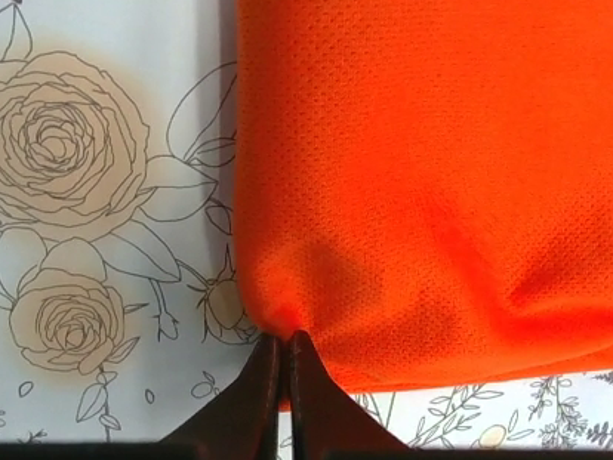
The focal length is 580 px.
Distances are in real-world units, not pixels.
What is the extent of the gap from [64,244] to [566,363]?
0.145m

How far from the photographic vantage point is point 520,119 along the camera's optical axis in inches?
5.67

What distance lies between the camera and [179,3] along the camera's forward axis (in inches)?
4.78

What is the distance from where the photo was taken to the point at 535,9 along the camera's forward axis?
5.37 inches

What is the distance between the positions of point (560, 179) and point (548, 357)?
0.050 meters

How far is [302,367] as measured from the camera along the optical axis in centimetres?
11.4

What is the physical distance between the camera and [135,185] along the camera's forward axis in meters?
0.130

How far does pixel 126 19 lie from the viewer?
4.71 inches

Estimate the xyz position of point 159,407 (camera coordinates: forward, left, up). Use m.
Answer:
(0.148, 0.038, -0.046)

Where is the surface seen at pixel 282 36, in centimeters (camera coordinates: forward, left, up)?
(12.2, 0.5, 4.0)

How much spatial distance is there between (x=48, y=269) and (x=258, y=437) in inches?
2.92

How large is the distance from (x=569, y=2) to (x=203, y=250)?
0.336ft

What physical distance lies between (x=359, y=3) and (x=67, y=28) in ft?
0.194

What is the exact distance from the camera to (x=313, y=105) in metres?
0.126

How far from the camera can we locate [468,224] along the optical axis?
0.148m

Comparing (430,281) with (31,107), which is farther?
(430,281)

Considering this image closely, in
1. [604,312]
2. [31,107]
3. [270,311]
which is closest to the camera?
[31,107]

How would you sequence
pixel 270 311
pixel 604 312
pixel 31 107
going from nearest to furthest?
pixel 31 107 < pixel 270 311 < pixel 604 312

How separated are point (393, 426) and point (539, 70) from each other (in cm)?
10.5

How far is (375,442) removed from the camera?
0.259 feet

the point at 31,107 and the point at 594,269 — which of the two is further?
the point at 594,269

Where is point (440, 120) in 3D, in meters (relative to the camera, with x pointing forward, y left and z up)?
(0.138, -0.031, 0.025)
